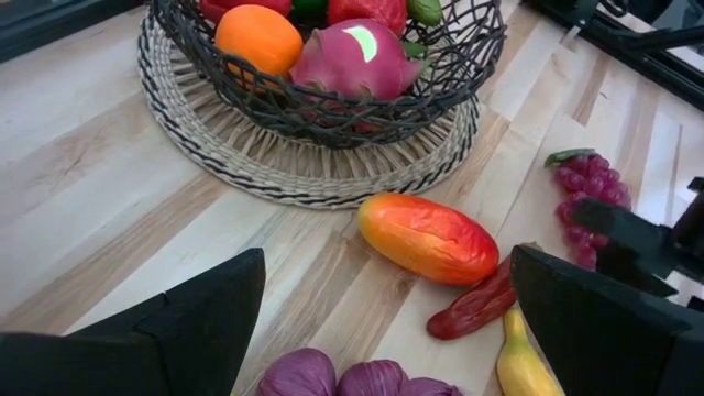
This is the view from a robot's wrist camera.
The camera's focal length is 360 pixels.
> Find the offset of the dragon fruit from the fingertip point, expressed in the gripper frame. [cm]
It needs 1.2 centimetres left, 6.1 centimetres up and 19.6 centimetres forward.
